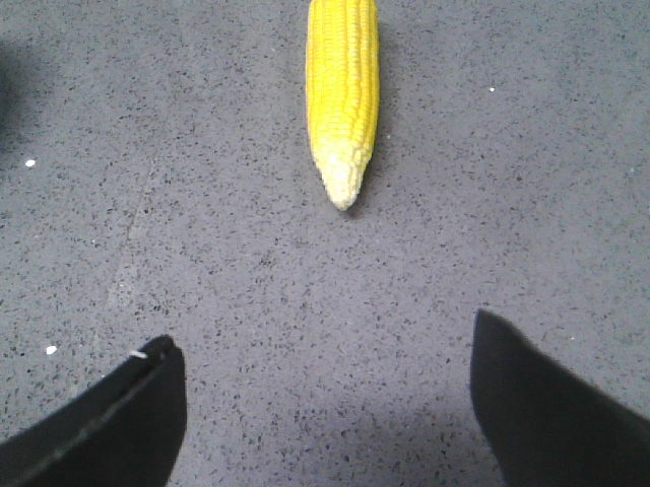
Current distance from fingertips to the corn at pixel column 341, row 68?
23.6 centimetres
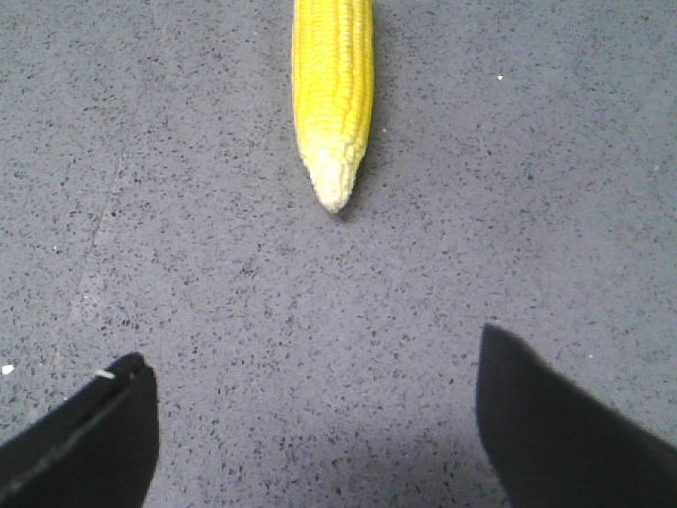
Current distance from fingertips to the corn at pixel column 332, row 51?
23.8 centimetres
